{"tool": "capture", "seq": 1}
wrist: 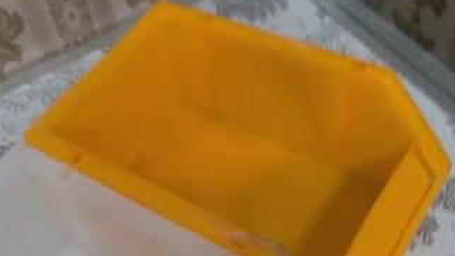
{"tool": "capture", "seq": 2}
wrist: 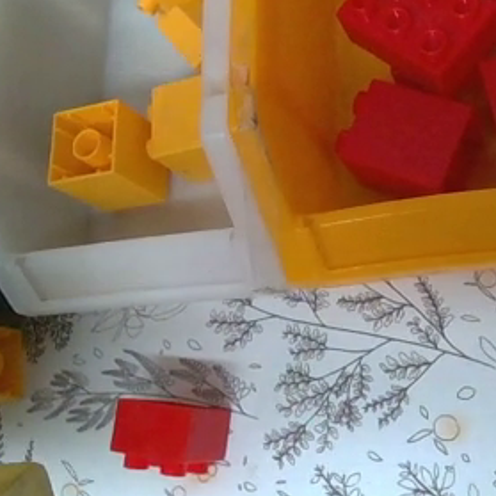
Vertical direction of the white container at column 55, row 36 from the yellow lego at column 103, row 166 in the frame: up
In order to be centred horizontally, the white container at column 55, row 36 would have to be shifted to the right.
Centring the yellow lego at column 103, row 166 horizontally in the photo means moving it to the right.
